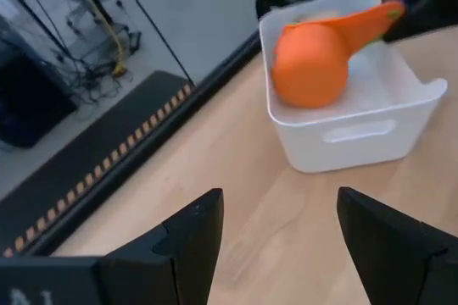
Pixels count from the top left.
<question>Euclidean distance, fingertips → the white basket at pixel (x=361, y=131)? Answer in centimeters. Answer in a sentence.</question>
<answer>The gap from the gripper tips to the white basket is around 15.2 cm.</answer>
